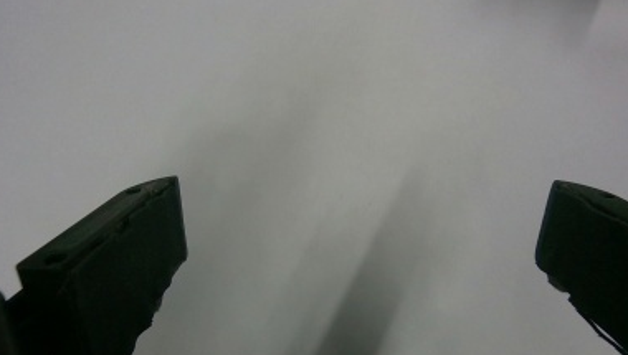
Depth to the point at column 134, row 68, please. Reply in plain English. The range from the camera to the point at column 134, row 68 is 18 centimeters.
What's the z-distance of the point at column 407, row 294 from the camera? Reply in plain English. Measured from the camera, the point at column 407, row 294 is 15 centimeters away.
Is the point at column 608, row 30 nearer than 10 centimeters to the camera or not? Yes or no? no
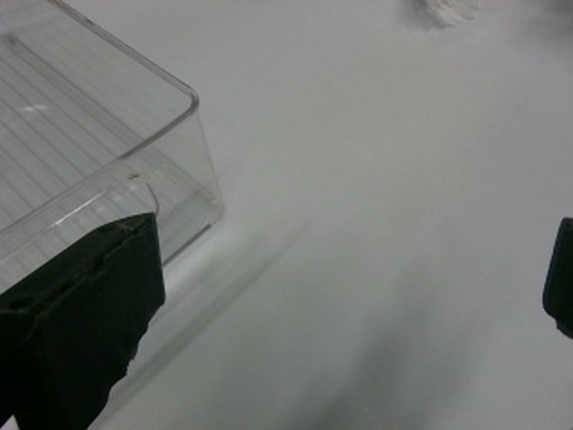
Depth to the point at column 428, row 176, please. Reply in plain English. The range from the camera to the point at column 428, row 176 is 23 centimeters.
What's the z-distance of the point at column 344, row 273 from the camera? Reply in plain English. Measured from the camera, the point at column 344, row 273 is 20 centimeters away.
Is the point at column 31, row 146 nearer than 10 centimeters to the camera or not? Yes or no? no
